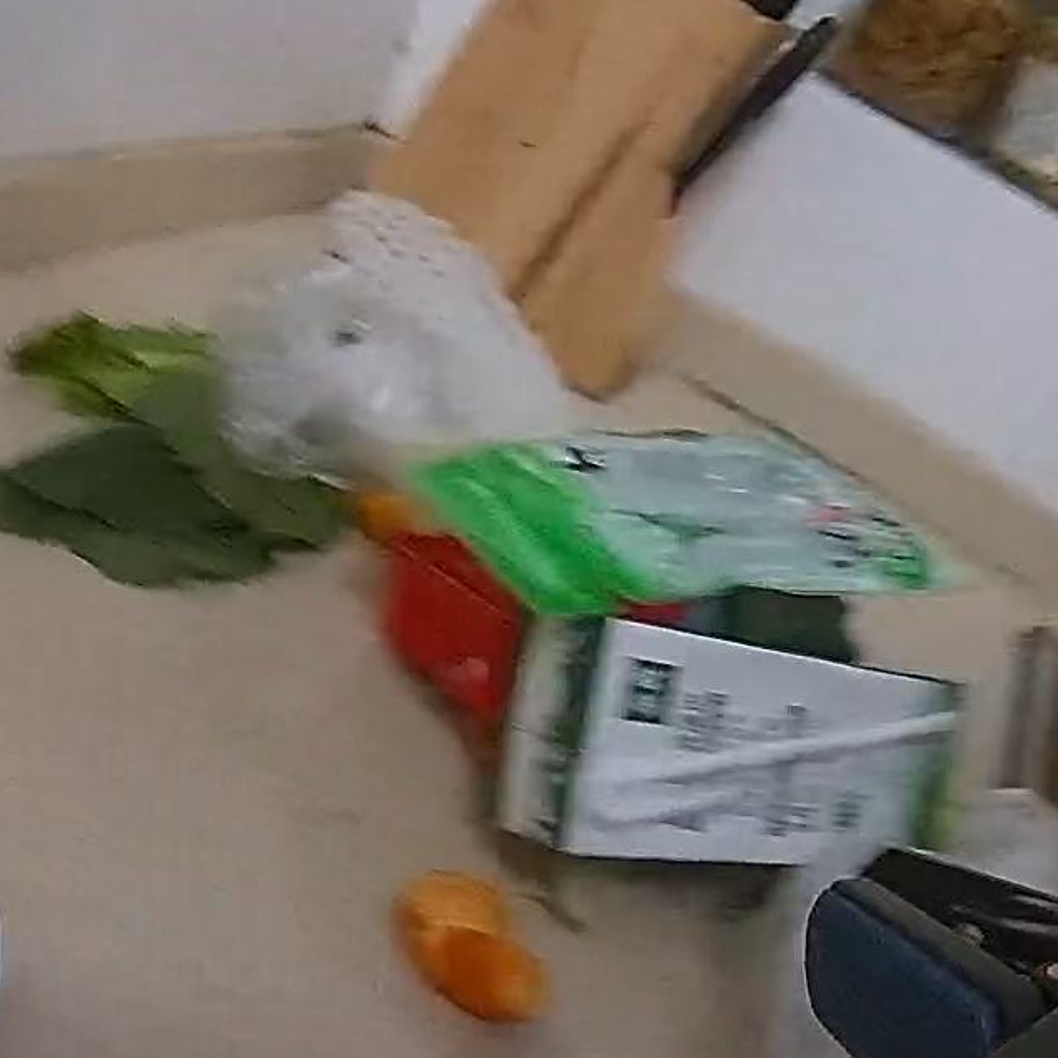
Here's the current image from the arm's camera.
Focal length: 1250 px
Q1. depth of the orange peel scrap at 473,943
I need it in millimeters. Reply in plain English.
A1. The camera is separated from the orange peel scrap at 473,943 by 256 mm.

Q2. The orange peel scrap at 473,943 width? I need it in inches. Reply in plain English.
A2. The physical width of the orange peel scrap at 473,943 comes out to 0.9 in.

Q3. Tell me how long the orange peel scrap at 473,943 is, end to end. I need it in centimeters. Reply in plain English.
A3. The maximum extent of the orange peel scrap at 473,943 is roughly 3.7 cm.

